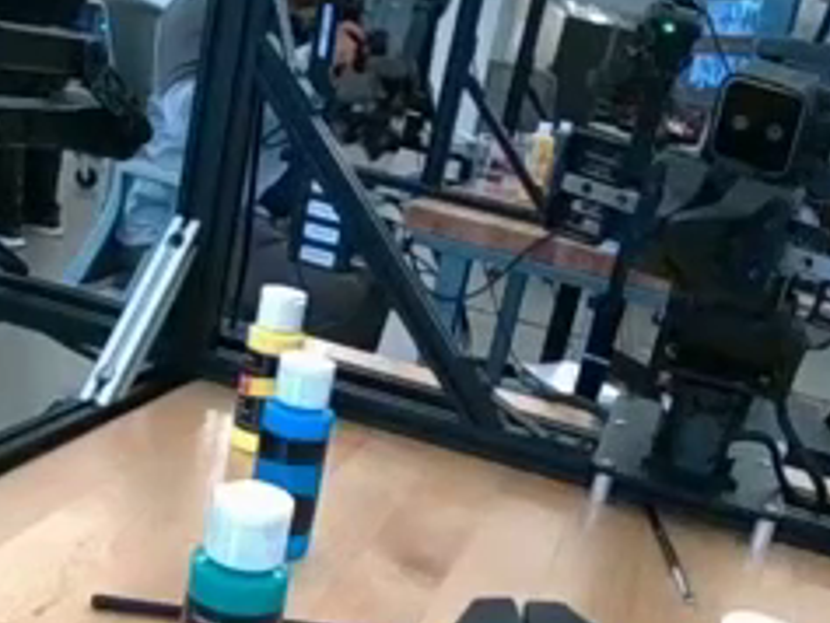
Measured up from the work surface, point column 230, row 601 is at 6.9 cm.
